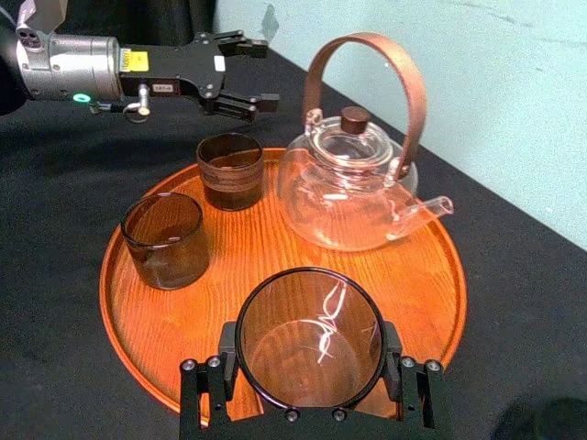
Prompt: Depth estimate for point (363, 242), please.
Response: 13.4 inches

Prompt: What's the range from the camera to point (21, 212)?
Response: 15.2 inches

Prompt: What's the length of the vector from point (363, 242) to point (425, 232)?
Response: 3.5 inches

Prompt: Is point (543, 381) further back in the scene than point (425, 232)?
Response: No

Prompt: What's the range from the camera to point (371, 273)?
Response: 13.6 inches

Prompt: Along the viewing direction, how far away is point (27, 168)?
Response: 17.4 inches

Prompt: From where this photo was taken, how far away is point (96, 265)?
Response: 13.4 inches

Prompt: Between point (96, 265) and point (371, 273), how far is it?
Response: 10.3 inches

